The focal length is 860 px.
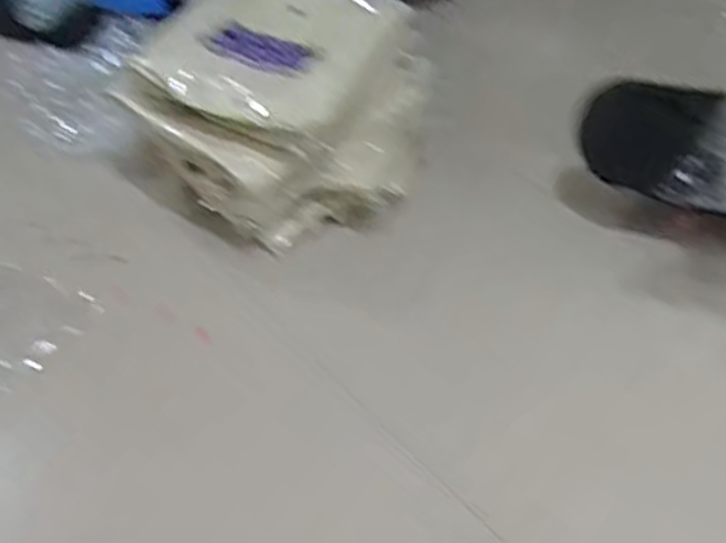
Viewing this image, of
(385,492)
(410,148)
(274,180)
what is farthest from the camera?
(410,148)

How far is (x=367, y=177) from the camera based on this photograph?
1016 millimetres

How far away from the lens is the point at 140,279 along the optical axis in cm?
99.3

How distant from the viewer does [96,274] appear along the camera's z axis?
0.983 meters

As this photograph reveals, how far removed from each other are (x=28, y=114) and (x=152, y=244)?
0.730 ft

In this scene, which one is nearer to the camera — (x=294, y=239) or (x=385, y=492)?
(x=385, y=492)

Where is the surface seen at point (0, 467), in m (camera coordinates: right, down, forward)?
(-0.335, 0.182, 0.788)

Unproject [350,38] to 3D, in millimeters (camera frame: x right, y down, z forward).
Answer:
(-15, -279, 1029)

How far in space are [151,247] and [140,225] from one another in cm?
3.5

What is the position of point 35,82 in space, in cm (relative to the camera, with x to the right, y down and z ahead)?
(-39.5, -22.8, 102.7)

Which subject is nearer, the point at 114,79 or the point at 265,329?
the point at 265,329

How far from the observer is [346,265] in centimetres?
102.7

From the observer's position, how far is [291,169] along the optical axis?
3.104ft

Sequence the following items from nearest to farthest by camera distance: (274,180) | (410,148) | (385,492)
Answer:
1. (385,492)
2. (274,180)
3. (410,148)

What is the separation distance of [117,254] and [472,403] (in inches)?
17.60

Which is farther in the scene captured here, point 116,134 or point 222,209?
point 116,134

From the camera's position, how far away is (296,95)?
37.91 inches

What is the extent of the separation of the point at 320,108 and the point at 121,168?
0.358m

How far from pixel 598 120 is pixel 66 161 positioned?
66.9 cm

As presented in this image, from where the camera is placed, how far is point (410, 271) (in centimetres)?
101.6

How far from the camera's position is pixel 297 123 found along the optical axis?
926mm

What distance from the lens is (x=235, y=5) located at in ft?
3.384

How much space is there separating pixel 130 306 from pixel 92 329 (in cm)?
4.9
